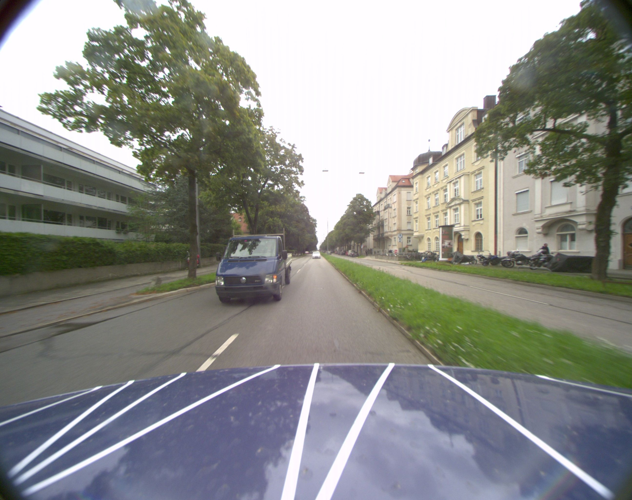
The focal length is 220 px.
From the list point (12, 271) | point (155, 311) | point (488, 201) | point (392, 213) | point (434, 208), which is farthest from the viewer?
point (392, 213)

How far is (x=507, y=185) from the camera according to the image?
22.9 m

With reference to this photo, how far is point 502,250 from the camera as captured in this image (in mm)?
23339

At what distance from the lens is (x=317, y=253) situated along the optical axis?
4668cm

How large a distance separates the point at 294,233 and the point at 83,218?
4355 centimetres

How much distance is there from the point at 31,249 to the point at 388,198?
2474 inches

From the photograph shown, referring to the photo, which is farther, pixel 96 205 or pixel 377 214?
pixel 377 214

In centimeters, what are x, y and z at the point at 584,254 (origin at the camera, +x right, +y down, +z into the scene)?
(1953, 16, 1620)

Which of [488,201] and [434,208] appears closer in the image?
[488,201]

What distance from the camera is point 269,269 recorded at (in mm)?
6566

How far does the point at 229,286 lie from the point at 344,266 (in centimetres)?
1010

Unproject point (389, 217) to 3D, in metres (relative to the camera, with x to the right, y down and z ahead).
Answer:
(18.80, -9.09, 57.86)

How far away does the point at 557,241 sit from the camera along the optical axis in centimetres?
1821

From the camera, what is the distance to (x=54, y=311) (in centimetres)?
645

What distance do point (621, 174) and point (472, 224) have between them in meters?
19.0

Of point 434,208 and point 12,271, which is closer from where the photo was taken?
point 12,271

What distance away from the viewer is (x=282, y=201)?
23381mm

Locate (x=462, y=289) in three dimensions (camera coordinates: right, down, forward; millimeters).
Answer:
(6088, 1555, 9322)

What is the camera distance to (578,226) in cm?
1610

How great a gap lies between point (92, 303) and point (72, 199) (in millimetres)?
16051

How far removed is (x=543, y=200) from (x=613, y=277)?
31.4 feet

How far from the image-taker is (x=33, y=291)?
26.9 ft

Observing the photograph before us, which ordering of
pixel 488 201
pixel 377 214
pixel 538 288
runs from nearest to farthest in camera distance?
1. pixel 538 288
2. pixel 488 201
3. pixel 377 214
